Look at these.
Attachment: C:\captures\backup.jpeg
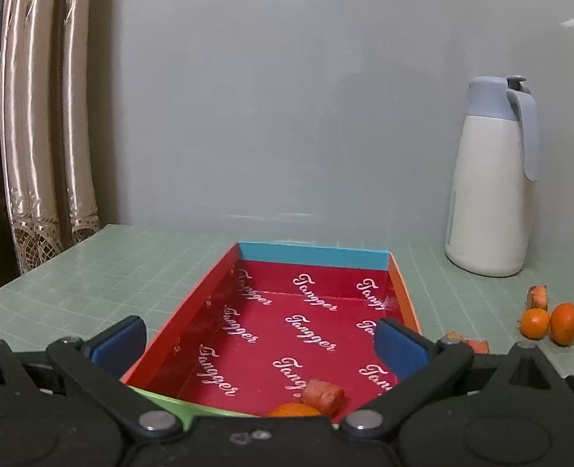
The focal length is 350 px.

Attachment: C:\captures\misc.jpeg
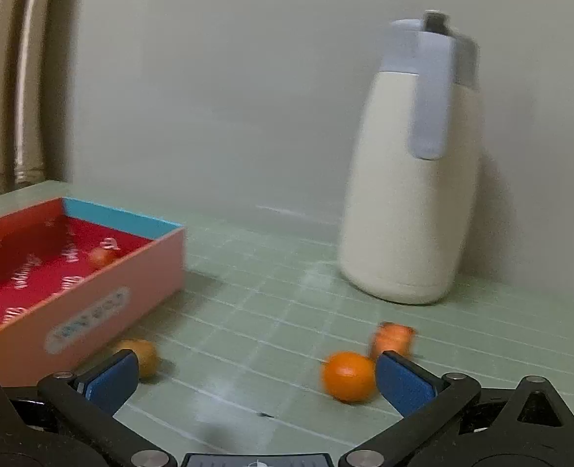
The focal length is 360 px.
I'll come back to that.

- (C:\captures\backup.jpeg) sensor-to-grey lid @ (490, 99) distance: 14.8 in
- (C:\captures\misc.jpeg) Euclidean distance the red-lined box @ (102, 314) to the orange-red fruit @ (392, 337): 7.6 in
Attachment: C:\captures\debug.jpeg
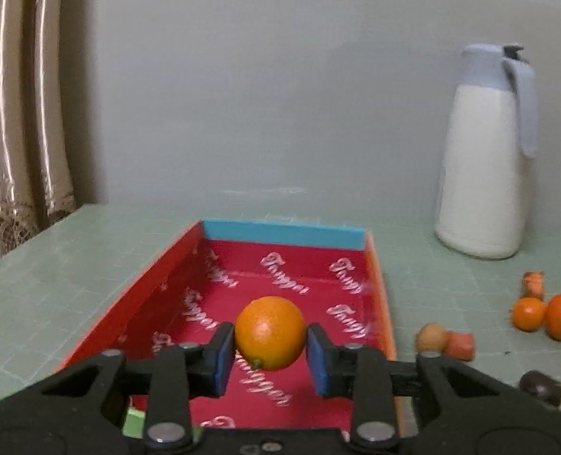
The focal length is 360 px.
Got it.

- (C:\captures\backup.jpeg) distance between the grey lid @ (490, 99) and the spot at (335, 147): 10.5 in
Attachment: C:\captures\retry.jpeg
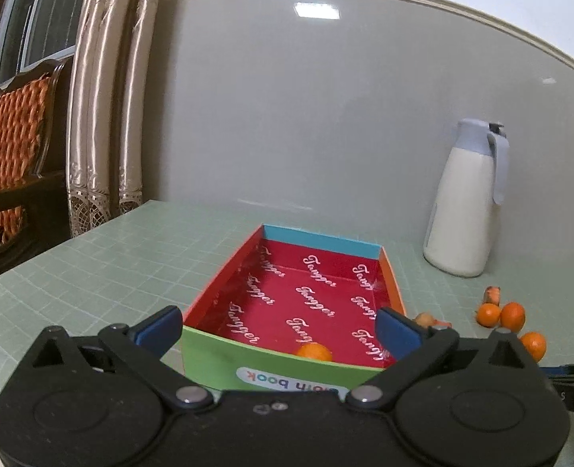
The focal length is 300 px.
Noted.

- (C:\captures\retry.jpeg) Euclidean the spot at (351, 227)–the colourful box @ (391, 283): 13.3 in
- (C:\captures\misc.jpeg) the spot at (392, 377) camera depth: 4.5 in
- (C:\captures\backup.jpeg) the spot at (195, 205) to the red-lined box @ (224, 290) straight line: 13.5 in
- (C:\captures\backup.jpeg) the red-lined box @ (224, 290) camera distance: 13.1 in
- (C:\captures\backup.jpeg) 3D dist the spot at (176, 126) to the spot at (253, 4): 10.4 in
